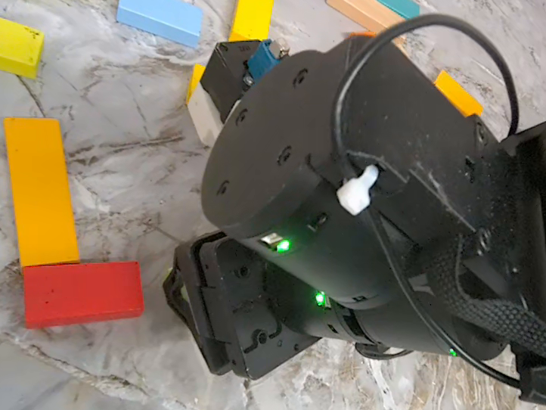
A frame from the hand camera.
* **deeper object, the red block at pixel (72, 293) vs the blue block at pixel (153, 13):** blue block
